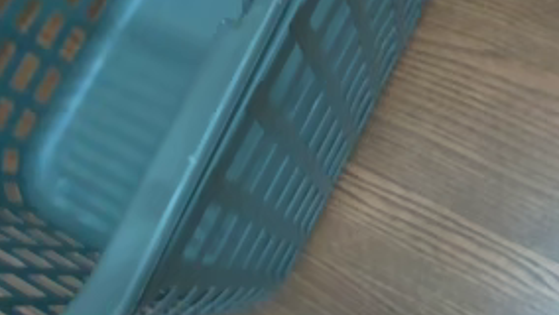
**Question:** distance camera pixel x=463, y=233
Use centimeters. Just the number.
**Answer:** 42.7

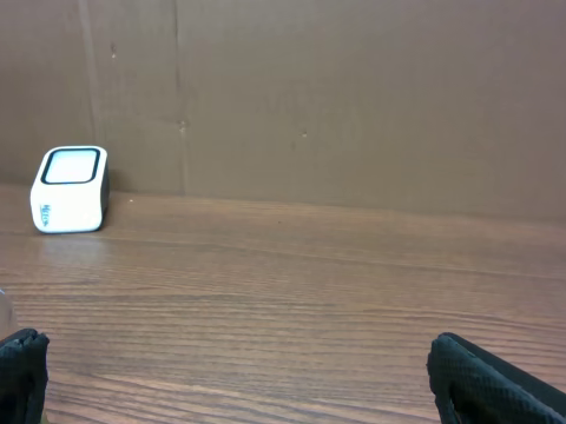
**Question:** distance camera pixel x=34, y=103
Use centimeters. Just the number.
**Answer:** 58.2

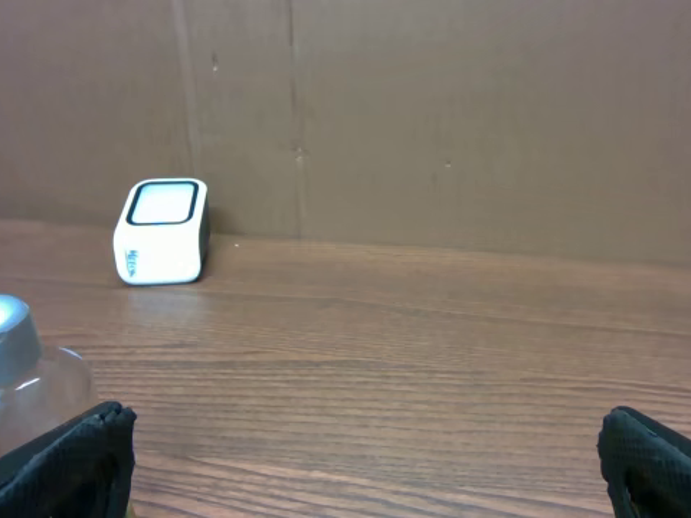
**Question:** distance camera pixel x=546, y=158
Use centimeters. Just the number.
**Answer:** 54.8

